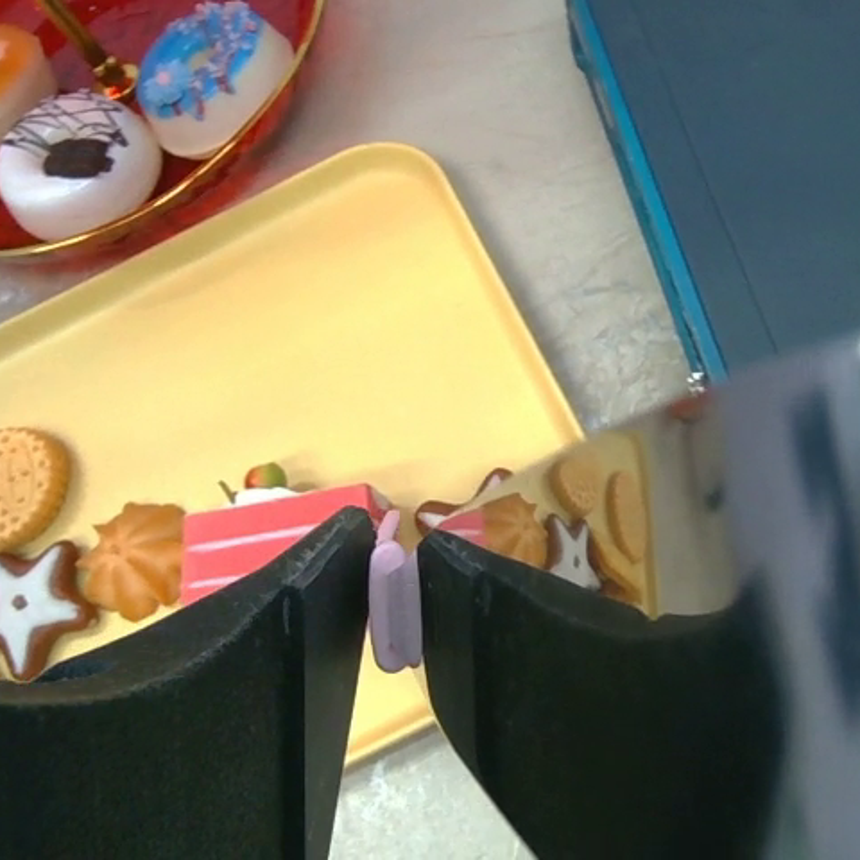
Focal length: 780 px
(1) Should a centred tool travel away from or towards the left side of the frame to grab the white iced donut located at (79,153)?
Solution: Towards
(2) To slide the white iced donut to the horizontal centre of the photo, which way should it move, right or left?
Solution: Right
